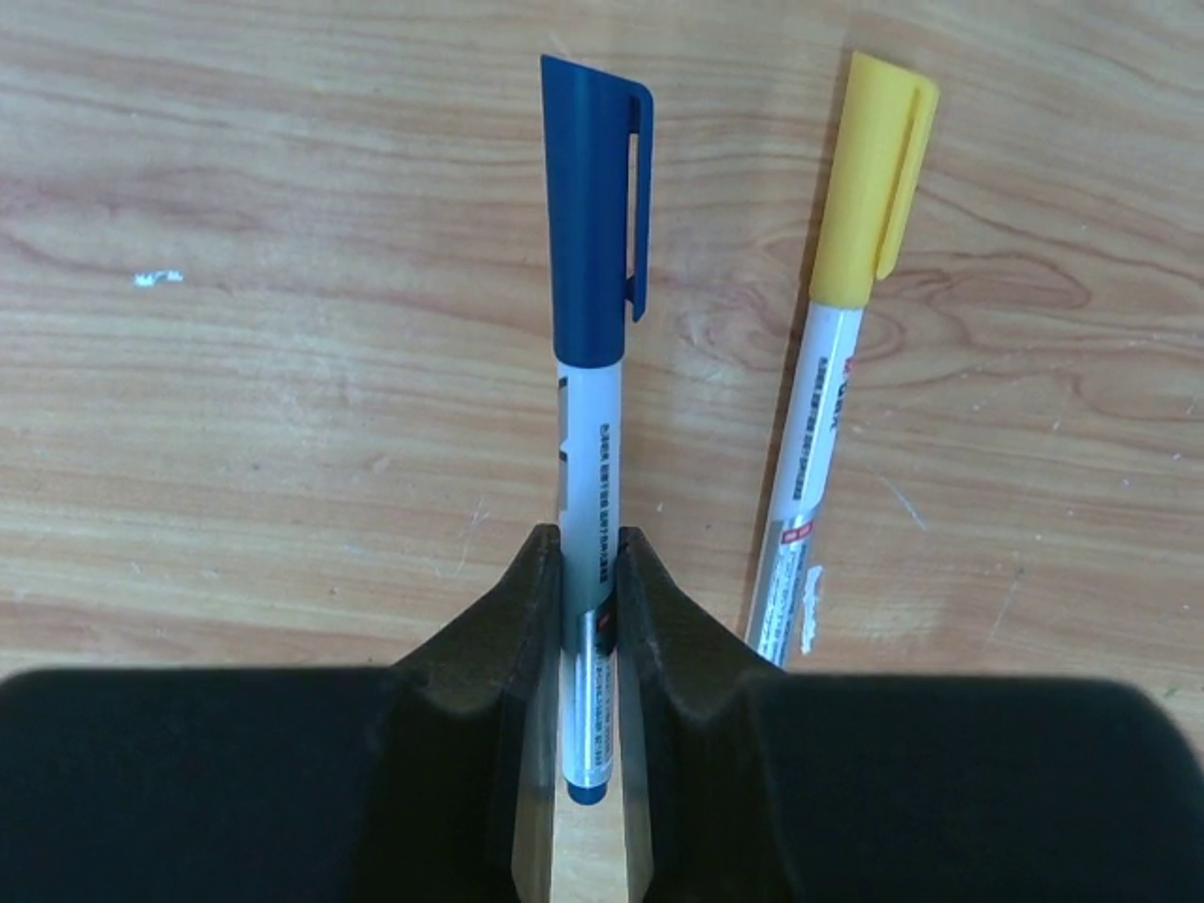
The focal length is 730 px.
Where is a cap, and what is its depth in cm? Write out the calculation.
Location: (595, 111)
Edges: (597, 70), (597, 365)
Size in pixels = 365 - 70 = 295 px
Real size ≈ 3.9 cm
Distance from the camera = focal length · real size / size in pixels = 730 · 3.9 / 295 = 9.7 cm
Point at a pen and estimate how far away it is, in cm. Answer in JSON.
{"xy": [888, 111], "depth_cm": 12.0}
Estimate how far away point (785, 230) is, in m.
0.14
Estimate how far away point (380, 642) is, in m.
0.17
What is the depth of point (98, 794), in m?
0.03
